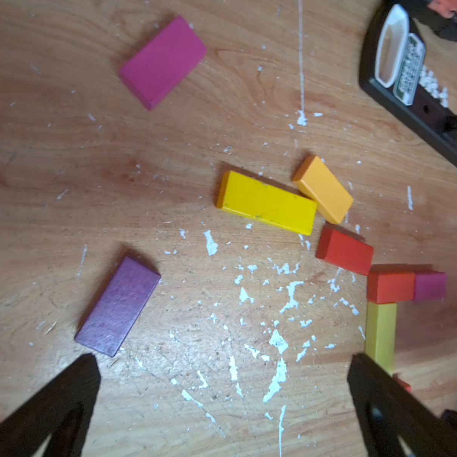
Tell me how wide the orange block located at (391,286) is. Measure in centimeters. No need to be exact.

3 cm.

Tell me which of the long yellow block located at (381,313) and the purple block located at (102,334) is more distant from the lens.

The long yellow block.

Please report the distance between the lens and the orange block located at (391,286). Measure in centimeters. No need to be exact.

27 cm.

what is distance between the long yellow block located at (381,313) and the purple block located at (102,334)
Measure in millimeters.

268 mm.

